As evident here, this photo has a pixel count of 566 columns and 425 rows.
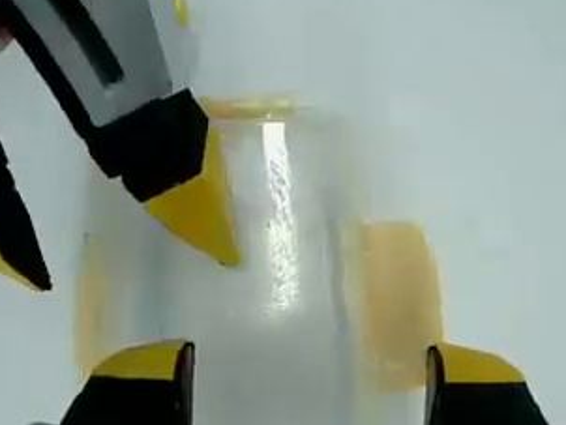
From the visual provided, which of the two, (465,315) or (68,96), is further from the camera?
(465,315)

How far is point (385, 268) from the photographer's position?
0.213m

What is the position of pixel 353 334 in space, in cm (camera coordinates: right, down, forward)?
(3.7, 6.6, 20.4)

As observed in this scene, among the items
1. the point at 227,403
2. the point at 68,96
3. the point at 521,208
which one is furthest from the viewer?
the point at 521,208

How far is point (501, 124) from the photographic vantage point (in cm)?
23.6

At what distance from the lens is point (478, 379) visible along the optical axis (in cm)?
8.5

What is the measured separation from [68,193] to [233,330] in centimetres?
14.1

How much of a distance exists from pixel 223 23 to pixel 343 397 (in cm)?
26.7

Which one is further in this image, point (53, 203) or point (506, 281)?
point (53, 203)

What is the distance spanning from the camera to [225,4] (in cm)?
27.9

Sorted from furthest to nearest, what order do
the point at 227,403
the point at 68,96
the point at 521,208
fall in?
the point at 521,208, the point at 227,403, the point at 68,96

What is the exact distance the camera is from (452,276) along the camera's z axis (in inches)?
8.23

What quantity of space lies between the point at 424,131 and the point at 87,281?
231 mm

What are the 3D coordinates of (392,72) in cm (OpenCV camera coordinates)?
(7.6, -9.6, 25.2)

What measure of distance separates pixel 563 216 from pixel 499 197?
51 mm

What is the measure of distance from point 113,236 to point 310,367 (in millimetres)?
138

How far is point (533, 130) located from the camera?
23.3cm

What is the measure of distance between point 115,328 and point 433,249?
0.189 m

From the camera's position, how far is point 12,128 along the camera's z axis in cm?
25.7

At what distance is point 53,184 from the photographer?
240mm

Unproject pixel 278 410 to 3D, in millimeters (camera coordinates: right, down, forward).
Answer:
(-4, 107, 193)

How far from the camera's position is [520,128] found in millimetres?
234

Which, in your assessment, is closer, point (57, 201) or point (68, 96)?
point (68, 96)
